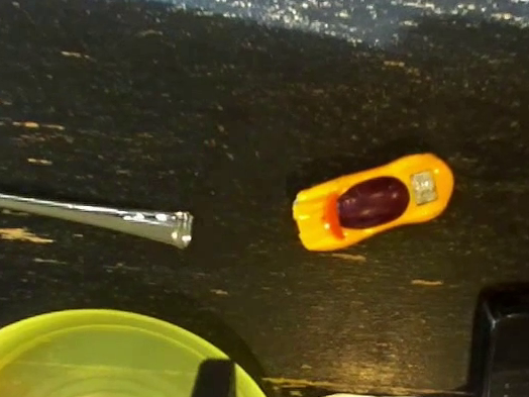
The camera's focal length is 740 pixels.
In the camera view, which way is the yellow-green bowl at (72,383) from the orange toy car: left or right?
Left.
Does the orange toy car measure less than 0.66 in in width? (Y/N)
N.
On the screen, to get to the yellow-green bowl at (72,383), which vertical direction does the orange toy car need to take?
Down.
